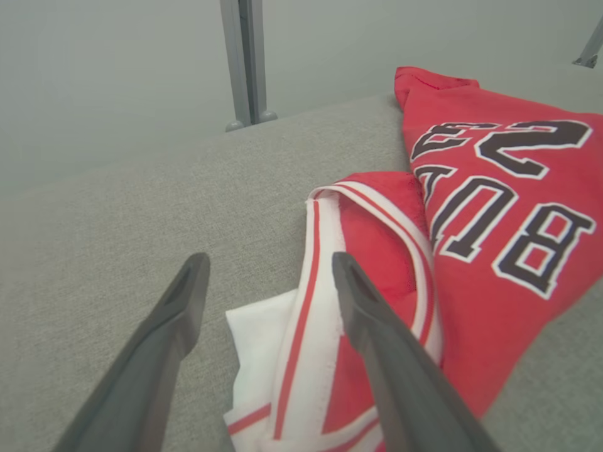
How much extra distance from the camera does the spot at pixel (154, 118) have compared with the spot at pixel (282, 169)? Roughly is fine. Tell me briefly.
=> Looks like 11 inches.
Is the spot at pixel (466, 167) in front of the spot at pixel (480, 253), as seen from the camera? True or false?
=> False.
What's the z-distance of the spot at pixel (123, 327) from the camera? Roughly is fine. Tell me briefly.
=> 6 inches.
Can you tell how far the spot at pixel (58, 314) is from the camera? Roughly is fine. Tell me briefly.
=> 6 inches from the camera.
I want to know how far the spot at pixel (173, 328) is from the camera. Roughly is fine. Tell me briefly.
=> Estimated at 3 inches.
If you stretched a string from the spot at pixel (480, 253) straight to the spot at pixel (154, 118), how long would it be? Roughly is fine. Tell me briefly.
=> Just about 22 inches.
